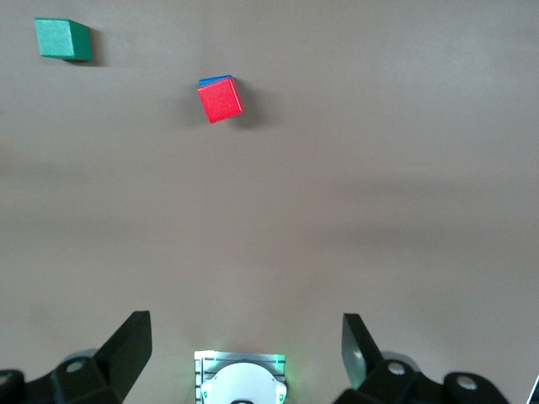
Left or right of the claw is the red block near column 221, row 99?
The side of the gripper that the red block near column 221, row 99 is on is the left.
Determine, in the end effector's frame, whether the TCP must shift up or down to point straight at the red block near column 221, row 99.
In the gripper frame, pointing straight at the red block near column 221, row 99 requires the gripper to move up.
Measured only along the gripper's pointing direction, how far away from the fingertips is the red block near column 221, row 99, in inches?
For the fingertips to be even with the red block near column 221, row 99, the arm must advance 12.6 inches.
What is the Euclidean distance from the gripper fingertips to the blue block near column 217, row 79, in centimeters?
The separation between the fingertips and the blue block near column 217, row 79 measures 40.2 centimeters.
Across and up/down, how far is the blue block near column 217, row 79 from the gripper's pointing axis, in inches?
Aligning the claw with the blue block near column 217, row 79 in the gripper's own frame takes 2.6 inches to the left and 8.0 inches up.
